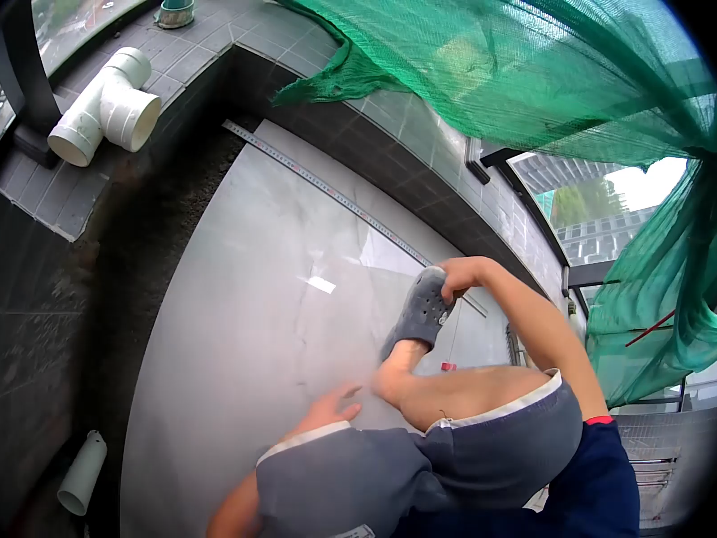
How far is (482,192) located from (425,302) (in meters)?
0.395

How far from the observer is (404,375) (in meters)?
0.496

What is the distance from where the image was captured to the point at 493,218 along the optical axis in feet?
2.376

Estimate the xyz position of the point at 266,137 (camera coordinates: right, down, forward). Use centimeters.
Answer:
(-20.1, -29.6, 54.5)

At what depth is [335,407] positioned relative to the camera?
0.426m

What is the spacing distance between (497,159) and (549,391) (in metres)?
0.679

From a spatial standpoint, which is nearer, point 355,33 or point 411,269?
point 355,33

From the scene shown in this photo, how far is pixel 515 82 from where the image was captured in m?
0.421

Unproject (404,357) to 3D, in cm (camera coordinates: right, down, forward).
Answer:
(9.5, 18.0, 54.1)

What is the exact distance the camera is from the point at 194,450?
34.9 cm

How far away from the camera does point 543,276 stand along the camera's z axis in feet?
3.033

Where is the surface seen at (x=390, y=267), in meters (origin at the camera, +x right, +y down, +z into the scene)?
(0.078, -0.004, 0.680)

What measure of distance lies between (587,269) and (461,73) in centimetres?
160.7

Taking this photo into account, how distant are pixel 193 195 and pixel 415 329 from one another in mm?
527

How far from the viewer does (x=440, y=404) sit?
0.315 m

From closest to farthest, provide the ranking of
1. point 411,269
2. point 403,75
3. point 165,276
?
point 165,276
point 403,75
point 411,269

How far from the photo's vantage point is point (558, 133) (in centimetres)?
46.5

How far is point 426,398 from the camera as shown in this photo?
36.0 centimetres

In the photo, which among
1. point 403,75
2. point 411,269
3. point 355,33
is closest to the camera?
point 355,33

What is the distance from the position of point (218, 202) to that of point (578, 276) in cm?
181.2

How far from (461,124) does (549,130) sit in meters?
0.228

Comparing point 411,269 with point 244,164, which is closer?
point 244,164

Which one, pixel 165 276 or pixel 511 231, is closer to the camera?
pixel 165 276
